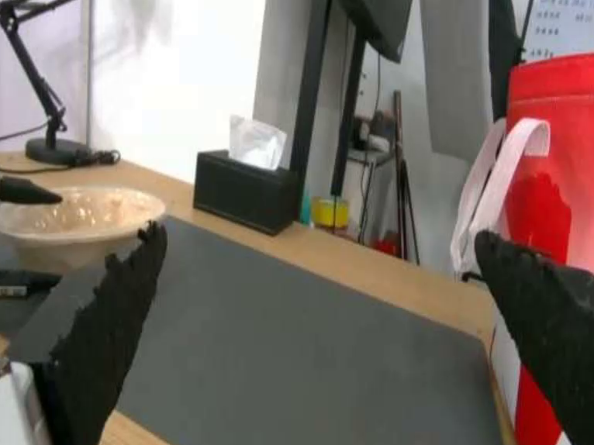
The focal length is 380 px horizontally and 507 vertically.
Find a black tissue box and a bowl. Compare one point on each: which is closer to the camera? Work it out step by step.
Black tissue box: at (256, 198), depth ≈ 79.4 cm
Bowl: at (67, 236), depth ≈ 40.2 cm
Depths: 40.2 < 79.4
Answer: bowl
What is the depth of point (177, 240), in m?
0.673
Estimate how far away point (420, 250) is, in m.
3.121
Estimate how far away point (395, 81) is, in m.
2.981
